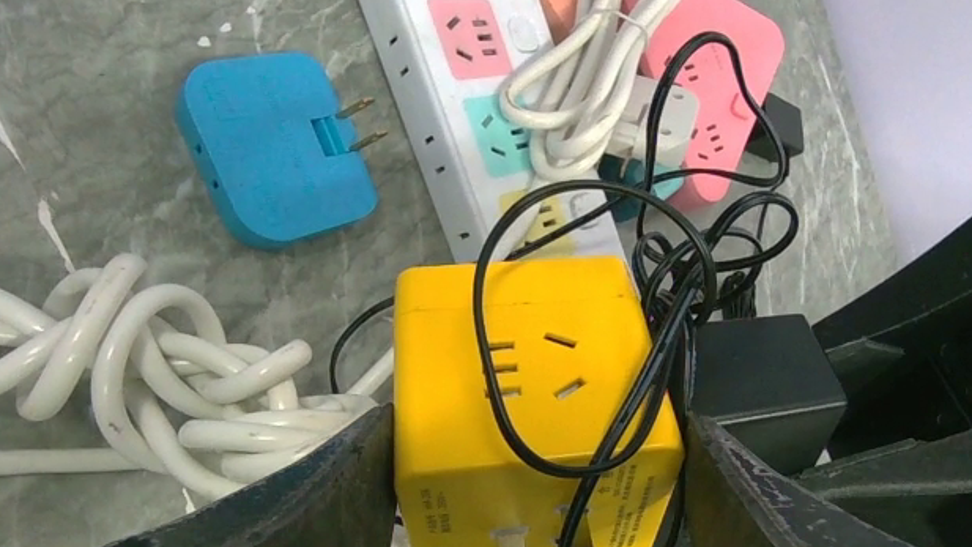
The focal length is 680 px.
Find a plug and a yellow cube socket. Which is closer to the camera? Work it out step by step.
Plug: pixel (274, 142), depth ≈ 24.0 cm
Yellow cube socket: pixel (566, 325), depth ≈ 15.4 cm
Depths: 15.4 < 24.0
Closer to the camera: yellow cube socket
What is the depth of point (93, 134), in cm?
21.7
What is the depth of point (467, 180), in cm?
27.8
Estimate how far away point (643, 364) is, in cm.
14.8
